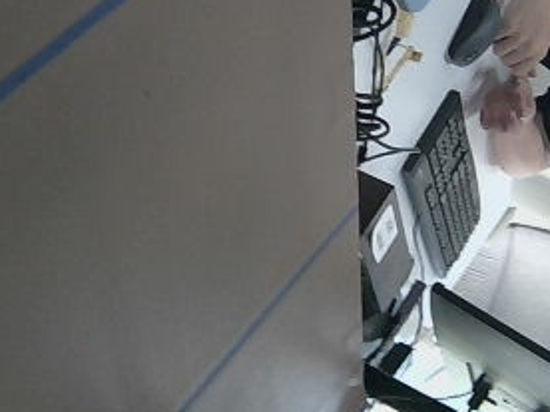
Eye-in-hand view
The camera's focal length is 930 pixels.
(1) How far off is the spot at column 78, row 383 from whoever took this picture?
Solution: 61.9 cm
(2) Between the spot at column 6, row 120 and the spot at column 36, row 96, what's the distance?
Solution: 2.0 cm
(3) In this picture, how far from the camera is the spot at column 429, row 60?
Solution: 117.1 cm
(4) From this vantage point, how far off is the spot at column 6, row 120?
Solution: 46.1 cm
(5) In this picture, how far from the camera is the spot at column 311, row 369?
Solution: 98.9 cm
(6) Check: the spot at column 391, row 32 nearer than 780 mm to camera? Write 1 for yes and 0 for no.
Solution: 0
